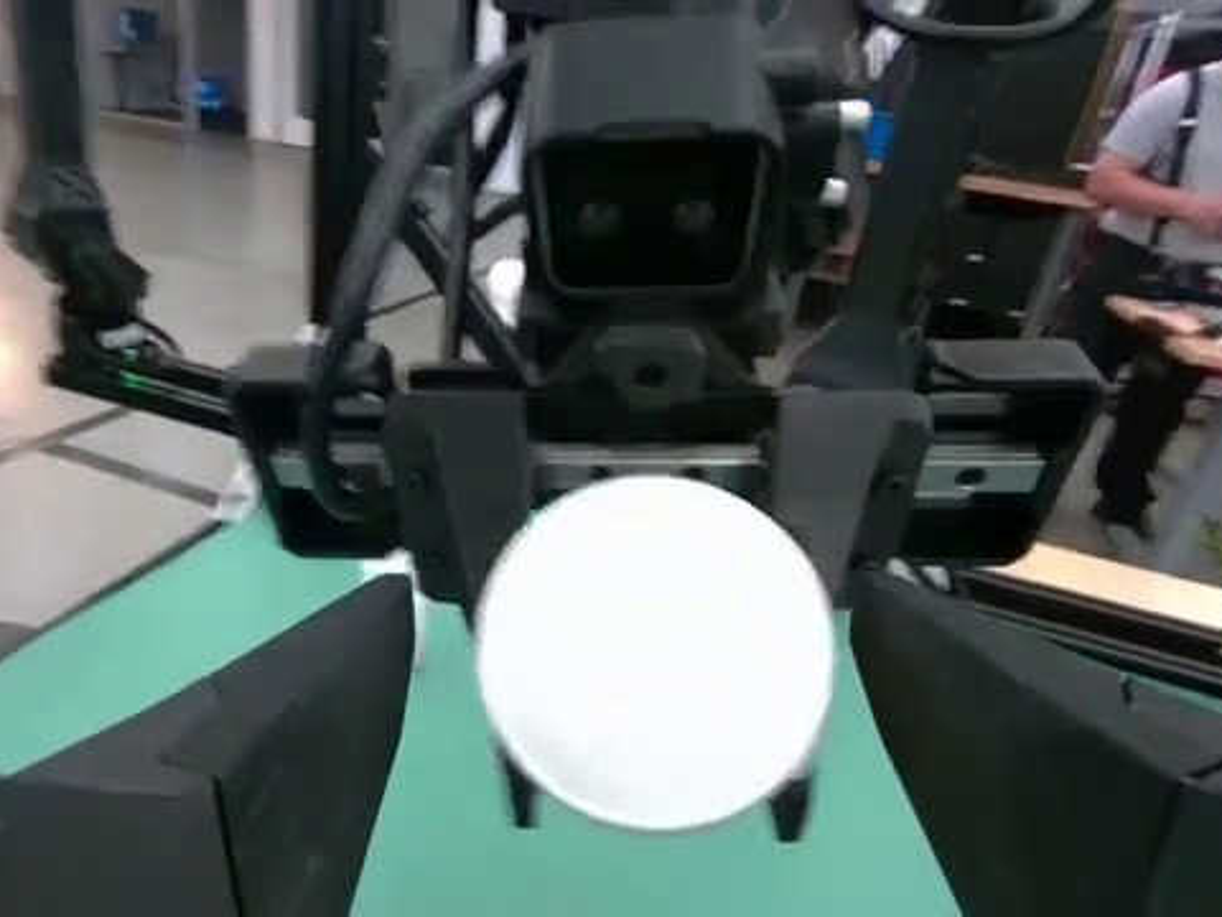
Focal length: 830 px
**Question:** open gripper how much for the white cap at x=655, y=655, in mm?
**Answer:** 42 millimetres wide.

